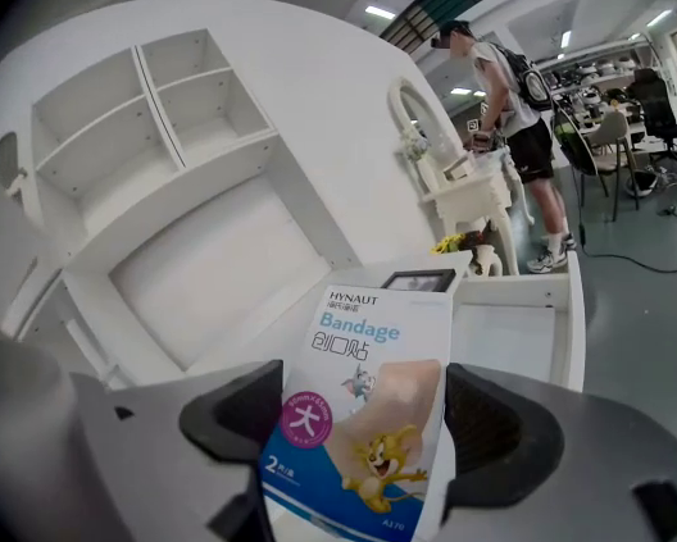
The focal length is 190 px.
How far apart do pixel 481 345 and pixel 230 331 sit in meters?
0.741

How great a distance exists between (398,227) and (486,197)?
51.3 cm

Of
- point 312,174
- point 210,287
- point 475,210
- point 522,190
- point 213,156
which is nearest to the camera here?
point 213,156

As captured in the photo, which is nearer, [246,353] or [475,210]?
[246,353]

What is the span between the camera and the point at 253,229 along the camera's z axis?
72.8 centimetres

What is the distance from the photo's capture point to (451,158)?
1.253 meters

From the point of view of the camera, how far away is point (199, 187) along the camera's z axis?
0.519m

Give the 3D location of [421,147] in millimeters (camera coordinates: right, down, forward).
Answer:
(452, -708, 932)

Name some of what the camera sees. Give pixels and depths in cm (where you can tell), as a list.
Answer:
- drawer (519, 335): 23.3 cm
- small bandage box (363, 414)

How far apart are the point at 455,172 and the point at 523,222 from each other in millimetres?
1233

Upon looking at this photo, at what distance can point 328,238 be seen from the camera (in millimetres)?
708

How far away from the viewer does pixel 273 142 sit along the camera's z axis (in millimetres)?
560

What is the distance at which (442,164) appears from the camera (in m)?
1.054

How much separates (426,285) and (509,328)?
17.5 centimetres

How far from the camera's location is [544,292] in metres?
0.223

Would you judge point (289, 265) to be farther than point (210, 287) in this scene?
Yes

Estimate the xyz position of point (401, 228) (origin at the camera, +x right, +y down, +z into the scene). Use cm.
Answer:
(36.1, -24.6, 105.9)

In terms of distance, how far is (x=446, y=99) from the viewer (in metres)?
3.987
